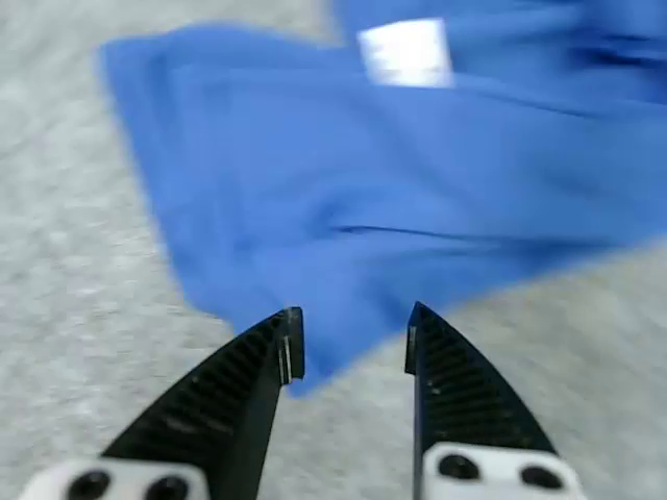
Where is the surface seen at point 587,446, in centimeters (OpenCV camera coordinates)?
(12.3, 9.3, 22.0)

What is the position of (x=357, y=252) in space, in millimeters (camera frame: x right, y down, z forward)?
(14, 3, 178)

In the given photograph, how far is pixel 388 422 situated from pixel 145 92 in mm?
166

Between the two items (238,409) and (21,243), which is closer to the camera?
(238,409)

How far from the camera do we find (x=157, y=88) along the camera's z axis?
0.160 metres

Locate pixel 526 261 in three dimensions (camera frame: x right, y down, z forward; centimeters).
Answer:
(7.8, 0.7, 17.9)

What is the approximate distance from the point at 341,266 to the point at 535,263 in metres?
0.073

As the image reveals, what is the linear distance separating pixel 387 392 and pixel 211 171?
120mm

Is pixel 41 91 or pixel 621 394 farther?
pixel 621 394

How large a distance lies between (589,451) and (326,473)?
0.122m

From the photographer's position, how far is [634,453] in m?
0.221

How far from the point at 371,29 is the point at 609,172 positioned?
0.319 feet

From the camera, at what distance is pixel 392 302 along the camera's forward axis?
0.609 ft

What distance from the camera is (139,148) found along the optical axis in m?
0.165

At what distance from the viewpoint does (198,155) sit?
16.7 centimetres

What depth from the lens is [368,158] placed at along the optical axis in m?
0.170

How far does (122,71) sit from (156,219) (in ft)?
0.167

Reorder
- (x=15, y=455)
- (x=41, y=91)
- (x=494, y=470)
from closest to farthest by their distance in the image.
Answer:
(x=494, y=470) → (x=41, y=91) → (x=15, y=455)

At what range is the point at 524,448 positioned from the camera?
8.1 centimetres

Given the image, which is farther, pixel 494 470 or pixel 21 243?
pixel 21 243

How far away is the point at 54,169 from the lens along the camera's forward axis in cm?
16.7

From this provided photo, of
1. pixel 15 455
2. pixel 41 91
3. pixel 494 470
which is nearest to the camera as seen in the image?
pixel 494 470

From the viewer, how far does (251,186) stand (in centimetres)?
17.2
